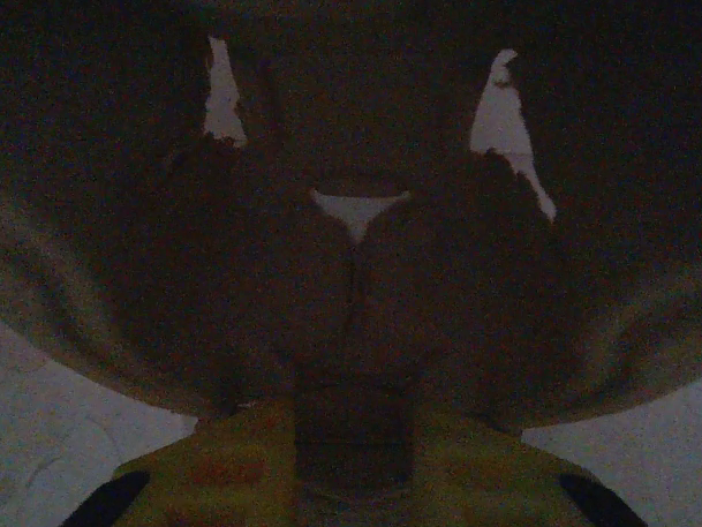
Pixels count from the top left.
Comparing how far point [423, 442] and point [323, 356] are from the camera, the nearer is point [423, 442].
Point [321, 265] sits 11.6 cm from the camera.
Looking through the camera, point [327, 84] is about 10.6 cm away.
The photo places point [287, 201] at a depth of 11.6 cm.
Measured point to point, point [423, 442] and point [448, 64] are 7.9 cm apart.
